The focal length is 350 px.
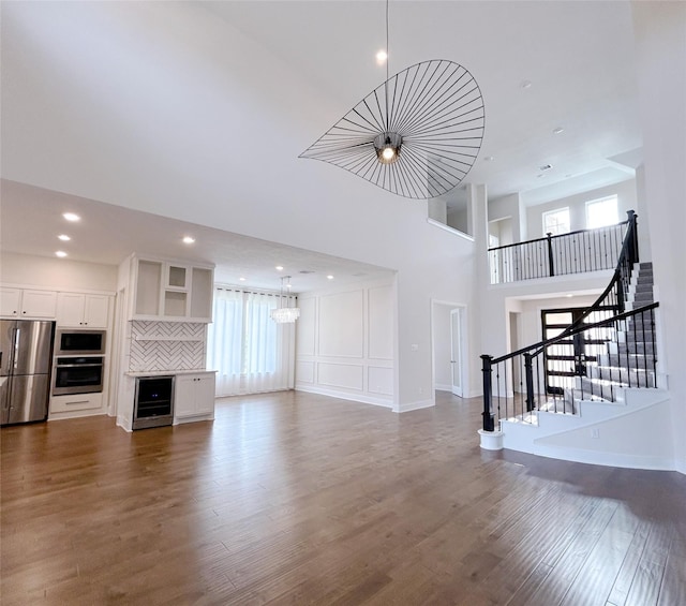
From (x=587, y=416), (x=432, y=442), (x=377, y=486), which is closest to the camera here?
(x=377, y=486)

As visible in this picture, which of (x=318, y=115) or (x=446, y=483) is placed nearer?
(x=446, y=483)

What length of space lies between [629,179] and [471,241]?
4.35m

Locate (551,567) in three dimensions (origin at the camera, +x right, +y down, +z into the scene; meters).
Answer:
(1.28, 1.62, 2.12)

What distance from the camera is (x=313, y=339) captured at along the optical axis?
9625 millimetres

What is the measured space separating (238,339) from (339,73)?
20.9 ft

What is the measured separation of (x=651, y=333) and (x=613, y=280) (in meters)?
1.59

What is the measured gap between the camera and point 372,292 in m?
8.08

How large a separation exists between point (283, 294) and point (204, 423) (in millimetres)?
4728

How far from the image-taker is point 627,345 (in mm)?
4828

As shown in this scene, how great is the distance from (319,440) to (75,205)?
4.13 m

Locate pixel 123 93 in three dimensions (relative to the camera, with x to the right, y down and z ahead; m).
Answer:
(-2.43, -2.32, 3.84)

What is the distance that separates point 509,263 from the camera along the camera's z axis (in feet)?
31.5

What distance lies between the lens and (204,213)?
4445 mm

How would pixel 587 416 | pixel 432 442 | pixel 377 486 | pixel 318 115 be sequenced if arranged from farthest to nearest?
pixel 318 115 → pixel 432 442 → pixel 587 416 → pixel 377 486

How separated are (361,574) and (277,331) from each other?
8044mm

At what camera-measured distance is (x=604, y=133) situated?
7.10 metres

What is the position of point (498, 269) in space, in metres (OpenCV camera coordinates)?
(4.29, -0.91, 9.52)

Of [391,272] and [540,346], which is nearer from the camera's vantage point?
[540,346]

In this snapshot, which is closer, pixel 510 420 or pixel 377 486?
pixel 377 486

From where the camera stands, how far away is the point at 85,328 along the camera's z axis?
646 centimetres

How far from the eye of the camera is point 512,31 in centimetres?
484

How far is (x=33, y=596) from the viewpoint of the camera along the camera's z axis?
1.87 meters
